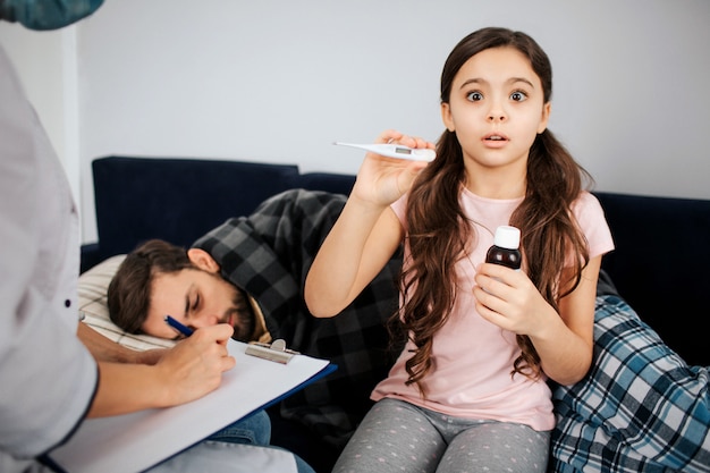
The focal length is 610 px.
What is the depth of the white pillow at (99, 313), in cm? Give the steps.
Edges: (108, 258), (160, 349)
Real span ≈ 24.5 cm
Span in pixels = √((160 − 108)² + (349 − 258)²) = 105 px
Distance from the camera = focal length × real span ÷ span in pixels = 610 × 24.5 ÷ 105 = 142.3 cm
